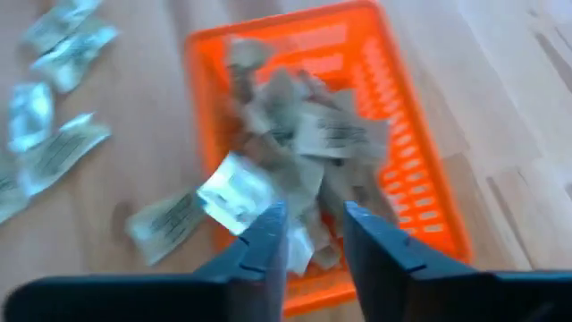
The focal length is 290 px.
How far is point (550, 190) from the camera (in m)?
0.195
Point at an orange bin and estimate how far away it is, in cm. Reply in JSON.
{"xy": [331, 40], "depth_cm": 18.4}
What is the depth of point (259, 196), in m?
0.148
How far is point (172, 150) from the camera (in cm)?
20.6
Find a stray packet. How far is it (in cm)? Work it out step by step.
Pixel: (48, 160)
Edges: (51, 136), (71, 166)
Span in pixels = √((71 - 51)² + (166 - 136)²) = 36 px
Real span ≈ 2.6 cm
Depth = focal length × real span / span in pixels = 290 × 2.6 / 36 = 20.9 cm
